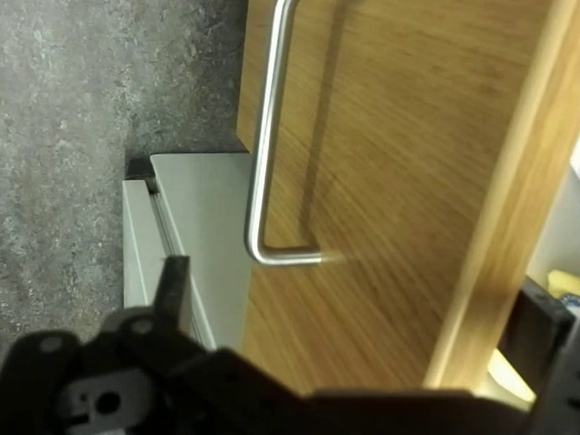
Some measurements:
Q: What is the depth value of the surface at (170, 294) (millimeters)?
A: 128 millimeters.
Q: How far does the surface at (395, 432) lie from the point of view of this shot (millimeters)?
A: 90 millimeters.
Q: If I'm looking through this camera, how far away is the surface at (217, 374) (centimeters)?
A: 9.2 centimeters.
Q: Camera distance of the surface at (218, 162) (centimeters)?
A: 93.0 centimeters.
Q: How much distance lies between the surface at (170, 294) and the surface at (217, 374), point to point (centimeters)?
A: 4.1 centimeters.
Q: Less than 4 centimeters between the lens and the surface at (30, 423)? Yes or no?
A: No.
